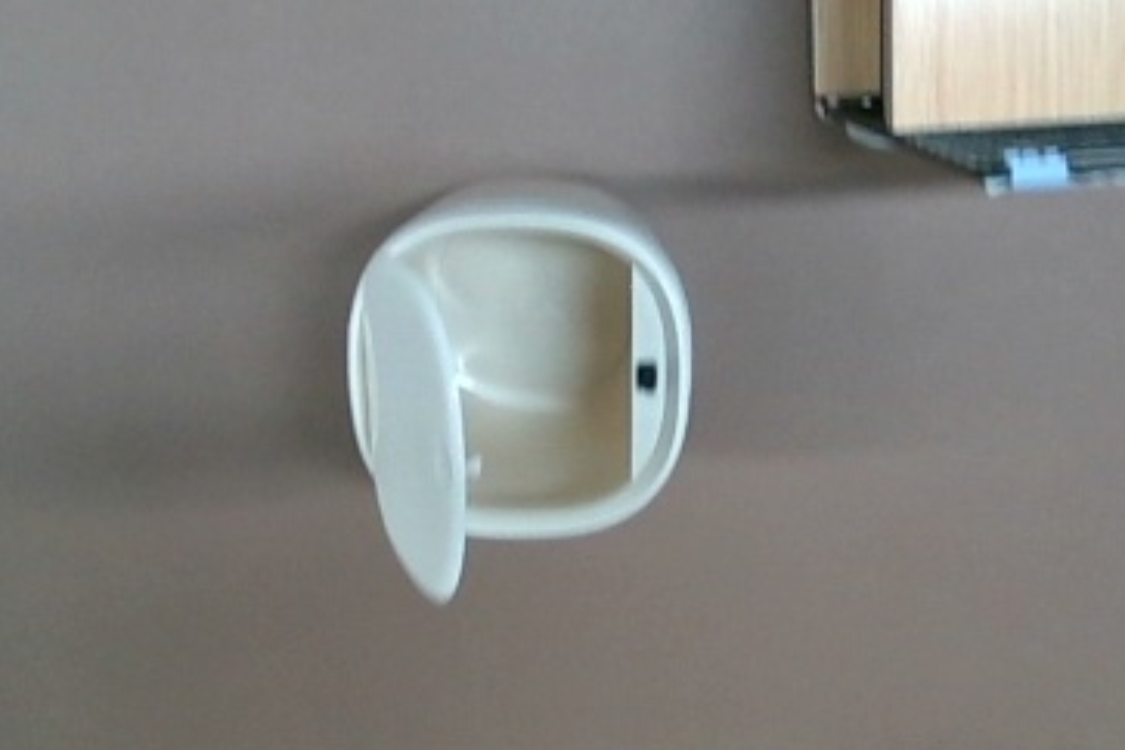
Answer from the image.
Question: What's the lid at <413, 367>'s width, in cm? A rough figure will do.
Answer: 4 centimeters.

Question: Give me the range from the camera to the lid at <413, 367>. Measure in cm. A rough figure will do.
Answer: 46 centimeters.

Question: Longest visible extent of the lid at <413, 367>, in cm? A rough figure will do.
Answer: 13 centimeters.

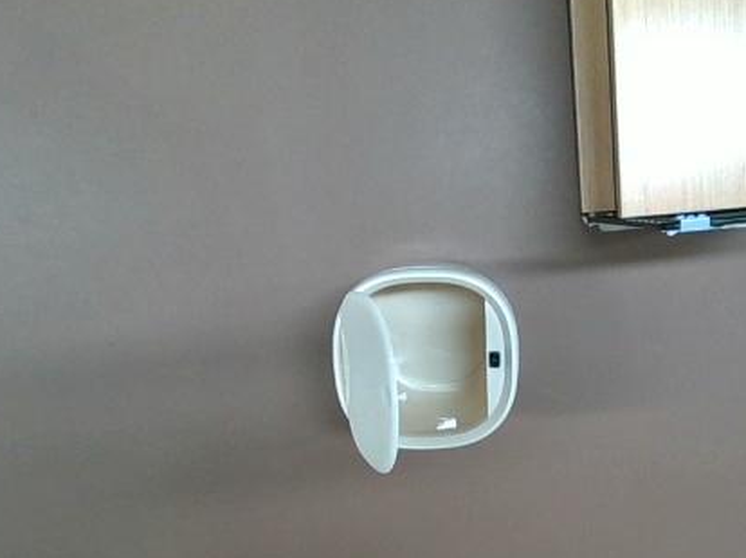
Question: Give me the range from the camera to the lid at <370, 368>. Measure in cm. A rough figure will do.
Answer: 49 centimeters.

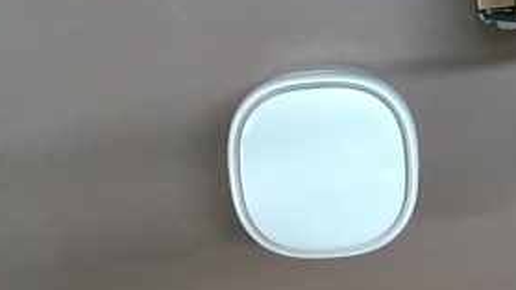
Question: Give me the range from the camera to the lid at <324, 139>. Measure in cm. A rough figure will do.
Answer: 49 centimeters.

